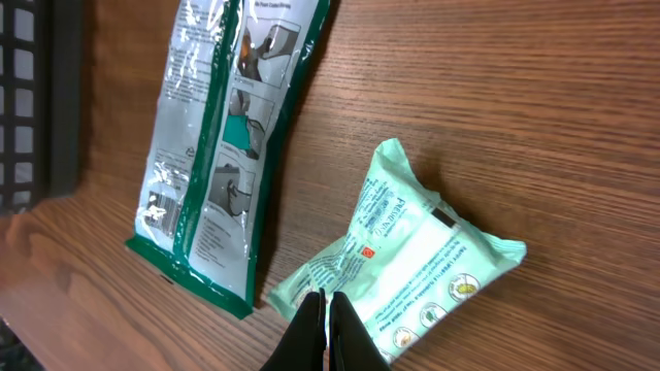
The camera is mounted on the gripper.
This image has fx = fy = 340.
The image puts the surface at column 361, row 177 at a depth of 7.8 inches.
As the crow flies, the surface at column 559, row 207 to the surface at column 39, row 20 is 17.7 inches.
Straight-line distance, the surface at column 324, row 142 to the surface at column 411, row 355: 5.3 inches.
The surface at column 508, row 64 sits 6.1 inches from the camera.
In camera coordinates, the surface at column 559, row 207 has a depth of 5.8 inches.
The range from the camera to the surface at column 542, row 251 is 6.0 inches.
